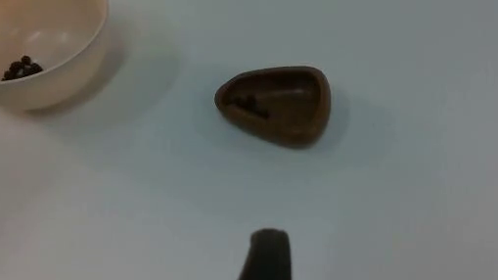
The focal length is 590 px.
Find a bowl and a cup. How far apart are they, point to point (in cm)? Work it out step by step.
Bowl: pixel (27, 4), depth ~ 55.8 cm
Cup: pixel (278, 105), depth ~ 49.7 cm
Difference across the image ~ 24.8 cm
Depth difference = 55.8 - 49.7 = 6.1 cm
Total distance = sqrt(difference across the image**2 + depth difference**2) = sqrt(24.8**2 + 6.1**2) = 25.5 cm
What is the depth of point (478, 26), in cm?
55.1
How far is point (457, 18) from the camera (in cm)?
56.1
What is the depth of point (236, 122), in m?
0.49
